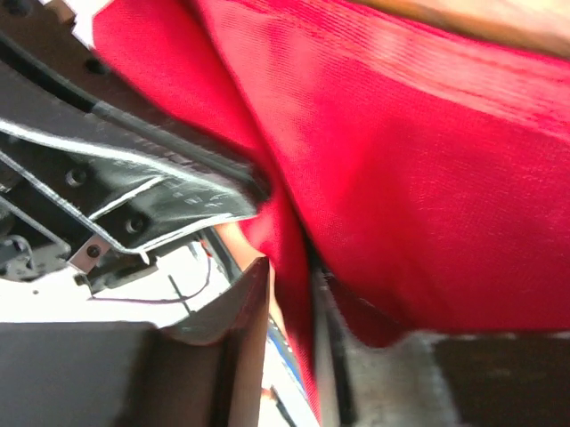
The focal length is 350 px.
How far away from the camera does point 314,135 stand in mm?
101

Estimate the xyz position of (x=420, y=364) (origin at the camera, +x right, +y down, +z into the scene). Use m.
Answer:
(0.015, 0.017, 0.041)

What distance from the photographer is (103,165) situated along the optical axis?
134 millimetres

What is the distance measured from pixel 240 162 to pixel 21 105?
0.257 ft

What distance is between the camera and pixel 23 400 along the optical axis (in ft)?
0.097

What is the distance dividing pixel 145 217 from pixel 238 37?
8.6 cm

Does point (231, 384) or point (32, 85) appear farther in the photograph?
point (32, 85)

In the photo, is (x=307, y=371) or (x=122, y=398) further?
(x=307, y=371)

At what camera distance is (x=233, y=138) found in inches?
4.55

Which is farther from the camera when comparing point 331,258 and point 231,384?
point 331,258

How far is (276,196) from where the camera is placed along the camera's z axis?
117 millimetres

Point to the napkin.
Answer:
[419,160]

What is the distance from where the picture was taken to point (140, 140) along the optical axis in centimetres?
11.6

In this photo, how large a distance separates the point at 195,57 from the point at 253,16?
3.1 centimetres

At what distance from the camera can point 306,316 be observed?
0.121 m

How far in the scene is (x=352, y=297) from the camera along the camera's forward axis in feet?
0.316

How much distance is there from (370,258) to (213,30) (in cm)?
9.1

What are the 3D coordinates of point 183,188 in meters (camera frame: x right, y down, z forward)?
(-0.037, -0.011, 0.119)
